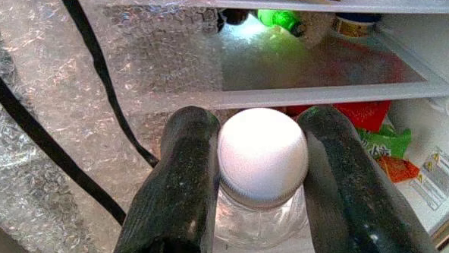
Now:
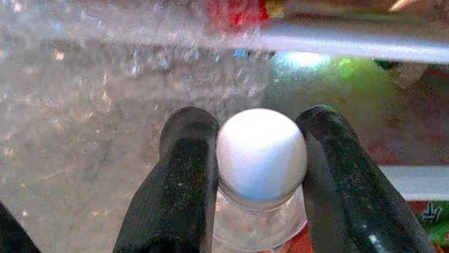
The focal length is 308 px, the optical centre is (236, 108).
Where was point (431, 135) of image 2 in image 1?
[324, 74]
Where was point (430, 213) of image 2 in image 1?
hidden
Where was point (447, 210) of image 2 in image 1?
hidden
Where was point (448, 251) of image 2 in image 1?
hidden
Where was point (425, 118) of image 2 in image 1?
[322, 65]
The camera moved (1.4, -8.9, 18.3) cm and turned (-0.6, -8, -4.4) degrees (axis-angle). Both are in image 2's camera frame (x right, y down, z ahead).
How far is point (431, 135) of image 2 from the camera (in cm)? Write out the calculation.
Match in image 1: (324, 74)
Lens distortion: small
Corrected for the turn = (324, 74) rotated by (0.6, 8, 4.4) degrees = (376, 78)
Disparity in y = 78 - 135 = -57 px
Pixels from centre = 78 - 108 = -30 px
Depth = (focal length * move down - pixels from centre * move ahead) / disparity = (308 * (-8.9) - (-30) * 18.3) / (-57) = (-2741.2 - (-549)) / (-57) = -2192.2 / (-57) = 38.5 cm
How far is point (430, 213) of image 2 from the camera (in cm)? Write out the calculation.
Match in image 1: hidden, so can't triangulate
Depth by eye: about 38.7 cm
